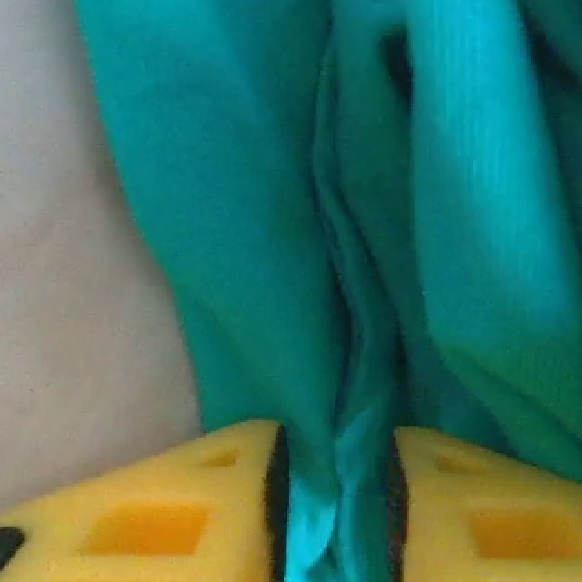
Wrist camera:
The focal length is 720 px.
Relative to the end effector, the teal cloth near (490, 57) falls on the right.
